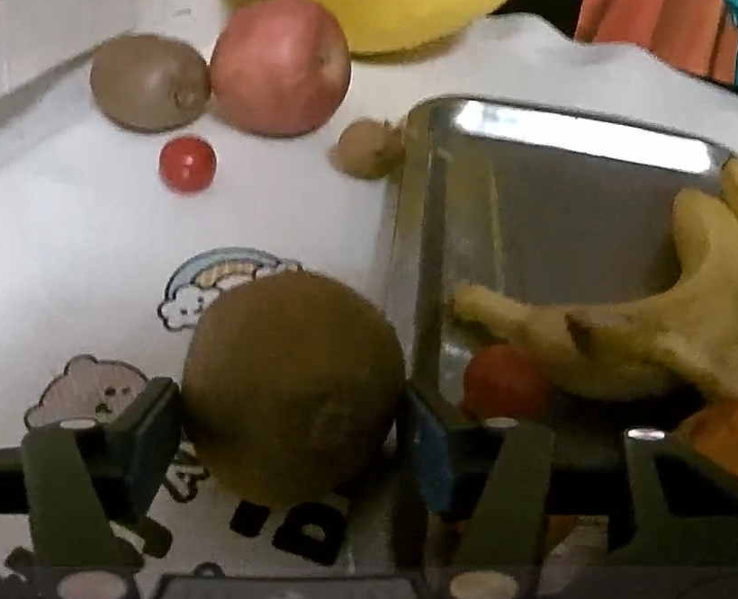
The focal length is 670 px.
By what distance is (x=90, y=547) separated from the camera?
68 mm

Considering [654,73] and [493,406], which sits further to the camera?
[654,73]

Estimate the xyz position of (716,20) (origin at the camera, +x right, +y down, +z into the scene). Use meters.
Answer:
(0.470, -0.348, 0.738)

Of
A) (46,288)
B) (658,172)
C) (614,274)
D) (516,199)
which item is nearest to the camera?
(46,288)

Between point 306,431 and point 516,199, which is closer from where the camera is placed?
point 306,431

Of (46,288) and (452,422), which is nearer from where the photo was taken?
(452,422)

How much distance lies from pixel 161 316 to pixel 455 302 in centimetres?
10.1

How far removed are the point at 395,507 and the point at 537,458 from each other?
0.218ft

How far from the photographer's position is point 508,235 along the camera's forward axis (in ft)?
0.93

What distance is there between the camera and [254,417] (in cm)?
13.4

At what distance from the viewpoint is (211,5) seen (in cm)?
41.6

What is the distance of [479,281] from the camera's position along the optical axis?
10.06 inches

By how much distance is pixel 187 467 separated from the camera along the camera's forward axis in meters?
0.17

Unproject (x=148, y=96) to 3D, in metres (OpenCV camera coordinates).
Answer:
(-0.104, -0.096, 0.294)

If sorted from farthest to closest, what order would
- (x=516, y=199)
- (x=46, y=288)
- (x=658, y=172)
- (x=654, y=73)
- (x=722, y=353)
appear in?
1. (x=654, y=73)
2. (x=658, y=172)
3. (x=516, y=199)
4. (x=46, y=288)
5. (x=722, y=353)

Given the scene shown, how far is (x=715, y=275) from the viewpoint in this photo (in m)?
0.23

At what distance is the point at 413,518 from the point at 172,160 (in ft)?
0.59

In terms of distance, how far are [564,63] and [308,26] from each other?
0.828 ft

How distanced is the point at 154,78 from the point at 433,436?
24.2cm

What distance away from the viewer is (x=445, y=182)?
0.31 m

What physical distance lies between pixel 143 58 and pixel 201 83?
0.03 m

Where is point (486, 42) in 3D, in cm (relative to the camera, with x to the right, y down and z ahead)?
(9.4, -19.5, 48.3)

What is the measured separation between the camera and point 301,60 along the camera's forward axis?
0.29 m
